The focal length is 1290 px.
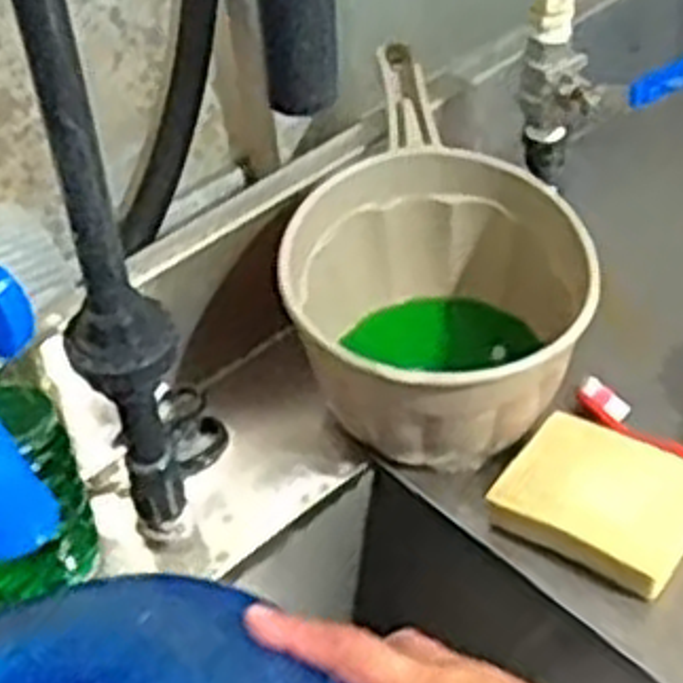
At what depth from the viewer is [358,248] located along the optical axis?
785 mm

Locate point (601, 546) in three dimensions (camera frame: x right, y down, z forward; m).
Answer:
(0.133, 0.105, 0.658)

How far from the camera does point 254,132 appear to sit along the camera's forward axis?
0.87 m

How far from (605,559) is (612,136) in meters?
0.42

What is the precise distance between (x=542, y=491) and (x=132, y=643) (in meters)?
0.24

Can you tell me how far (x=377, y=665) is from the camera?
1.621 feet

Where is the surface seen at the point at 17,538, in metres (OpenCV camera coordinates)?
(-0.074, 0.045, 0.305)

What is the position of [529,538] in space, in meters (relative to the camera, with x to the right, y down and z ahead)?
(0.100, 0.103, 0.682)

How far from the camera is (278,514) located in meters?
0.77

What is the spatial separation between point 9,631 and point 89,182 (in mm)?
196

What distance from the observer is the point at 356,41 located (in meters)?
0.86

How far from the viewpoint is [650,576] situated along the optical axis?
2.114 ft

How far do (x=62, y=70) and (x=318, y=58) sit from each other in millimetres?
221

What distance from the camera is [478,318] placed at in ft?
2.60

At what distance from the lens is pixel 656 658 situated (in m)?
0.63

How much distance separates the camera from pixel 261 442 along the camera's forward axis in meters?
0.79

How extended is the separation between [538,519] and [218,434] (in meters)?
0.20

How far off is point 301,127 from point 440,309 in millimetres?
161
